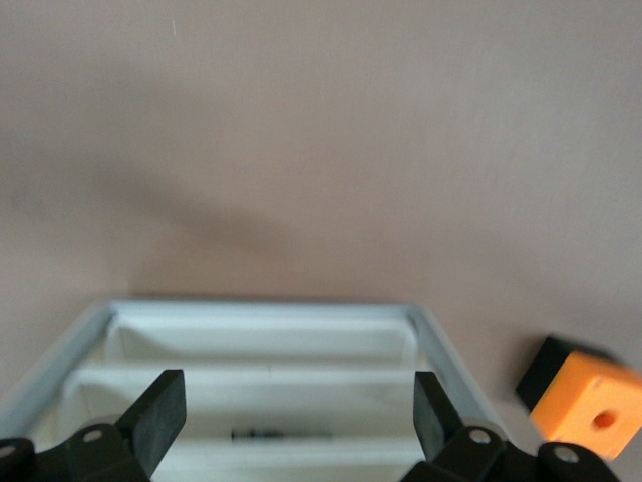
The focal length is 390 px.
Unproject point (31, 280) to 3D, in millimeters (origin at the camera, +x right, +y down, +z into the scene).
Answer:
(-253, 31, 333)

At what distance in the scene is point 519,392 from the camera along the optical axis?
39.9 centimetres

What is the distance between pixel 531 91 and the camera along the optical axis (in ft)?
0.98

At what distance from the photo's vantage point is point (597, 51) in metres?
0.29

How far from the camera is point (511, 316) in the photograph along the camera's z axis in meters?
0.37

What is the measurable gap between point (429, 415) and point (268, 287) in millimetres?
238

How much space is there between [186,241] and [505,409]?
369mm

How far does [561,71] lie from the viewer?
293 mm

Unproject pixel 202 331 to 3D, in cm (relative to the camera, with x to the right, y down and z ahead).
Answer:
(-10.4, 7.3, 33.0)

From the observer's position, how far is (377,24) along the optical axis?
275mm

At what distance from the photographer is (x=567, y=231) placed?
34.2cm

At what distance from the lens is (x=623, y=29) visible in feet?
0.93

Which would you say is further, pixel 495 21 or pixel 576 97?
pixel 576 97

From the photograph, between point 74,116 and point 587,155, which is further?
point 587,155

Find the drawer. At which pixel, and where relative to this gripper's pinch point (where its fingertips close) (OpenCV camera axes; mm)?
(262, 345), offset (-44, 25, 175)

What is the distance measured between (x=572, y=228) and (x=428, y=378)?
0.28 metres

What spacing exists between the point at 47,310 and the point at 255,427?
0.711 ft

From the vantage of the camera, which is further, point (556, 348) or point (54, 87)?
point (556, 348)
